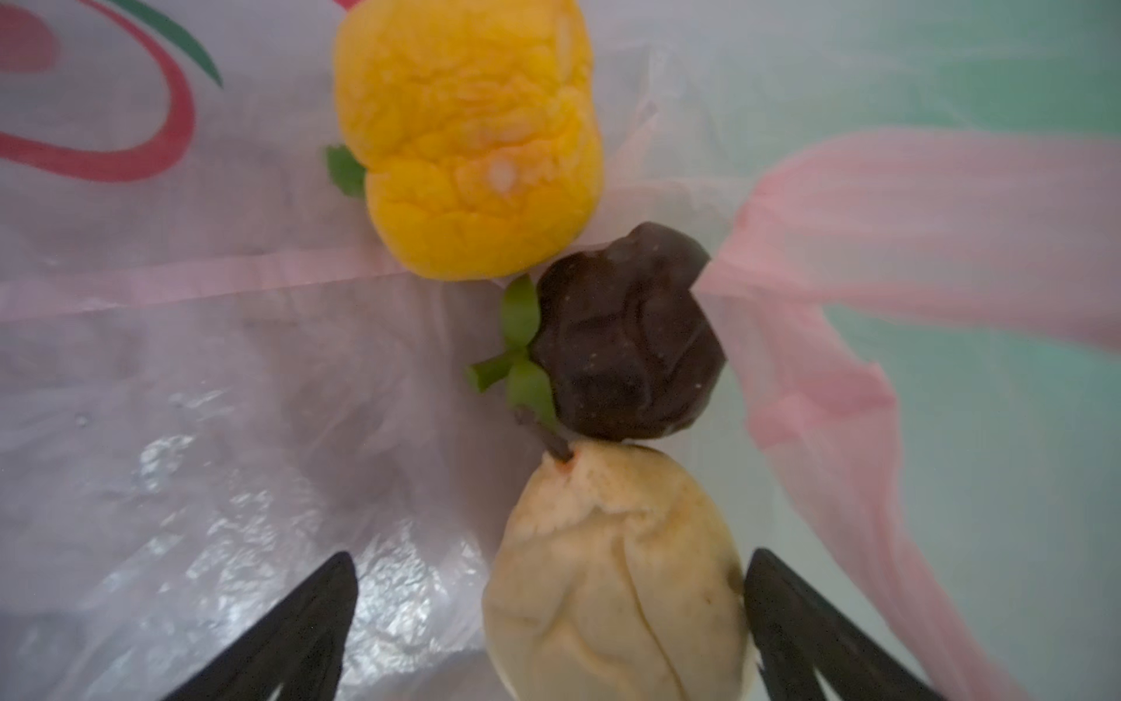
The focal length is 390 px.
Q: Out of the pale cream fruit at 612,577 and the plastic bag, which is closer in?
A: the pale cream fruit
Q: From this vantage point, how far off is the yellow fruit at 467,133?
A: 8.2 cm
Q: What's the distance between the pale cream fruit at 612,577 and the yellow fruit at 467,133?
A: 9.3 cm
Q: With the gripper opened to 10 cm, will the blackish fruit at 631,333 fit between the fingers? (yes/no)
A: yes
